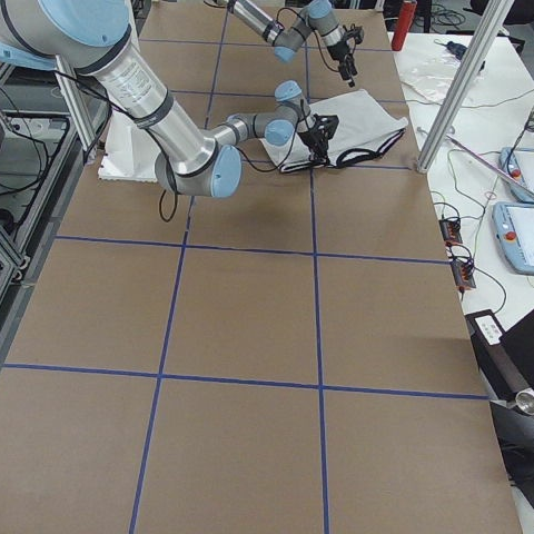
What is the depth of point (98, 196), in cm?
137.4
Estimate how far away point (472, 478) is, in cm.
89.2
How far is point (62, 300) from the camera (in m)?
1.144
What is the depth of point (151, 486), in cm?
88.5
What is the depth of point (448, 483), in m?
0.885
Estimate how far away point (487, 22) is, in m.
1.024
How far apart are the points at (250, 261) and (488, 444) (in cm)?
73.3
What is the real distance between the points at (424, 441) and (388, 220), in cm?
66.0
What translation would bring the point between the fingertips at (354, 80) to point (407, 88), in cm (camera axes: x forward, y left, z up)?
30.0, -33.2, 9.5
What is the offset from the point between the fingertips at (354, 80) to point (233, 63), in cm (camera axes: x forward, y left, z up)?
24.3, 47.7, 18.1
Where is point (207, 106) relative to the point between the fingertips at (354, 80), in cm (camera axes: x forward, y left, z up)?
6.0, 57.8, -7.8
